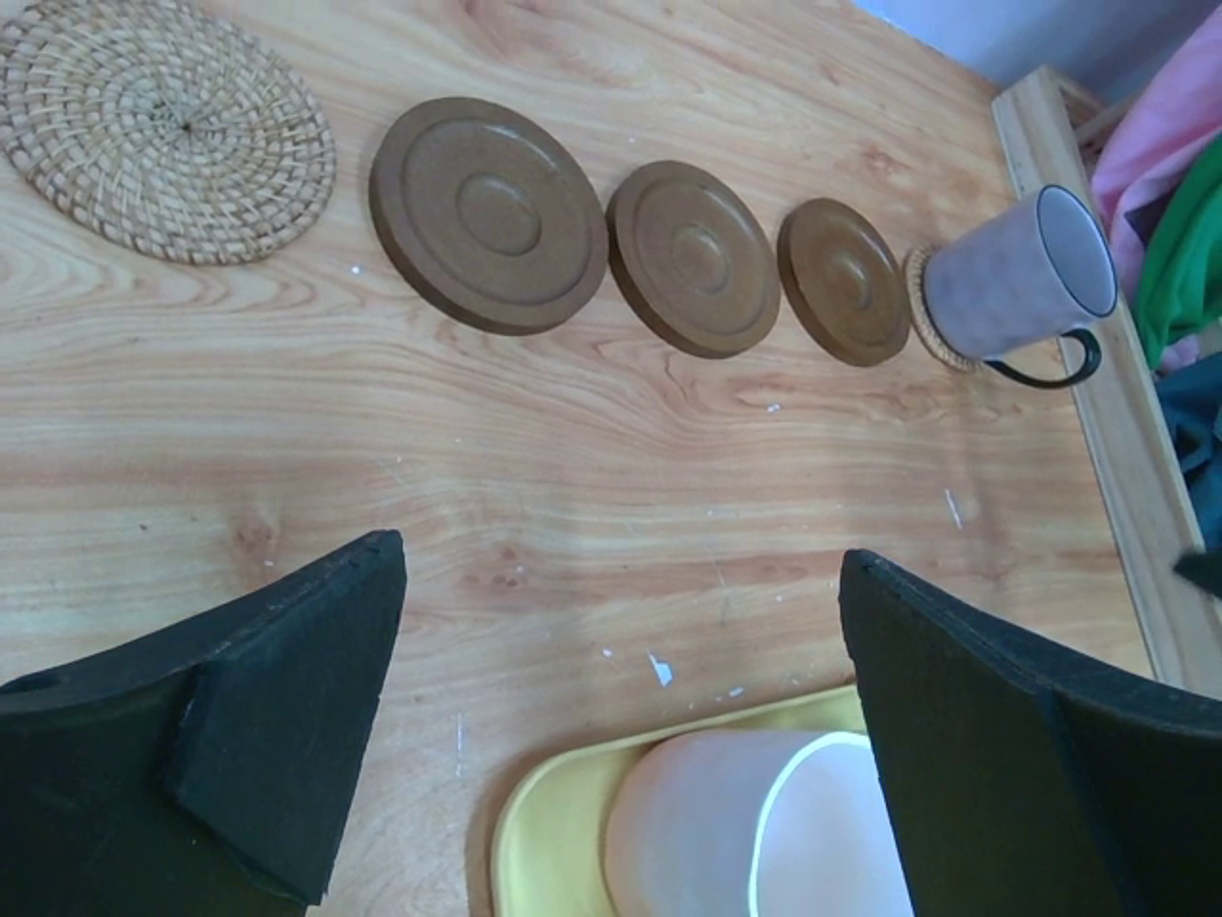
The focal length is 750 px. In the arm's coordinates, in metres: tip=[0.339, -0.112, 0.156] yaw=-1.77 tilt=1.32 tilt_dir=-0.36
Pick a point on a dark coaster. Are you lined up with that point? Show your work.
Dark coaster: at (485, 209)
Going straight down, the gripper lands at: (403, 648)
Offset right in the picture ~ 0.005 m
Offset up in the picture ~ 0.188 m
Picture right, in the arm's axes = (cos(yaw), sin(yaw)) = (cos(-1.77), sin(-1.77)) = (-0.198, -0.980)
Picture up, in the arm's axes = (-sin(yaw), cos(yaw)) = (0.980, -0.198)
Move = offset right * picture right + offset up * picture up = 0.005 * (-0.198, -0.980) + 0.188 * (0.980, -0.198) = (0.183, -0.042) m
New position = tip + move = (0.339, -0.112) + (0.183, -0.042) = (0.522, -0.154) m
Length of the move = sqrt(0.183**2 + (-0.042)**2) = 0.188 m
Lined up (within 0.02 m)? 0.188 >= 0.02, so no
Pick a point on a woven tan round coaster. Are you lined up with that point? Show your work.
Woven tan round coaster: at (149, 115)
Going straight down, the gripper lands at: (403, 648)
Offset right in the picture ~ -0.120 m
Offset up in the picture ~ 0.170 m
Picture right, in the arm's axes = (cos(yaw), sin(yaw)) = (cos(-1.77), sin(-1.77)) = (-0.198, -0.980)
Picture up, in the arm's axes = (-sin(yaw), cos(yaw)) = (0.980, -0.198)
Move = offset right * picture right + offset up * picture up = -0.120 * (-0.198, -0.980) + 0.170 * (0.980, -0.198) = (0.190, 0.084) m
New position = tip + move = (0.339, -0.112) + (0.190, 0.084) = (0.529, -0.028) m
Length of the move = sqrt(0.190**2 + 0.084**2) = 0.208 m
Lined up (within 0.02 m)? 0.208 >= 0.02, so no
